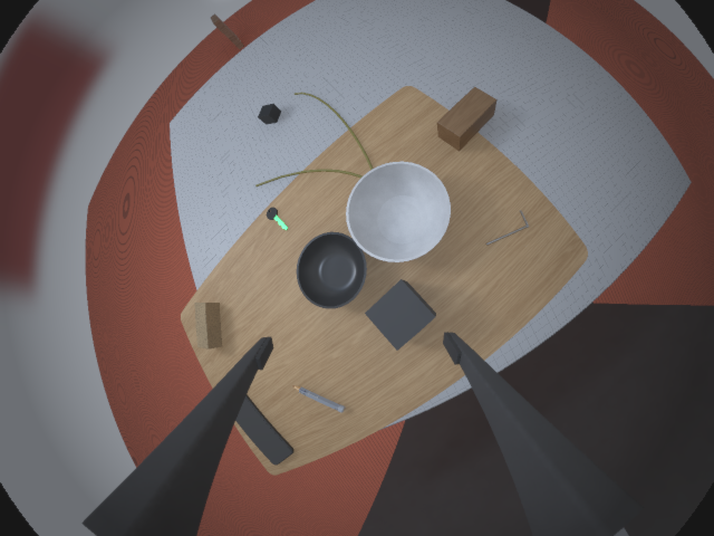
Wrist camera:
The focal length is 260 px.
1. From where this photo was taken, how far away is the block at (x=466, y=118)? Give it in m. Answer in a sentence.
The depth of the block at (x=466, y=118) is 0.279 m.
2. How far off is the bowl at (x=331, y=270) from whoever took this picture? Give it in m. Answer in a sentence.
The distance from the camera to the bowl at (x=331, y=270) is 0.353 m.
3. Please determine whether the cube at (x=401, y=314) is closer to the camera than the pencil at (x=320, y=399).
Yes
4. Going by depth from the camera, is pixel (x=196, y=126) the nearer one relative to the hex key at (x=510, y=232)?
No
